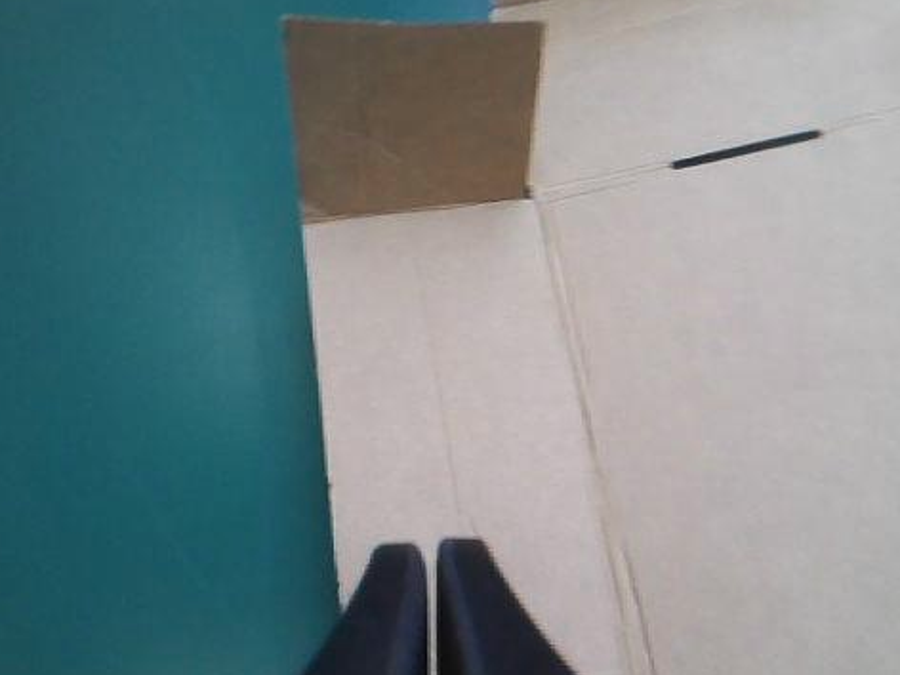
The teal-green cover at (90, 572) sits 0.306m from the gripper's fingertips.
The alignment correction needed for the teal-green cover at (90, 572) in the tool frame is 0.134m left and 0.146m down.
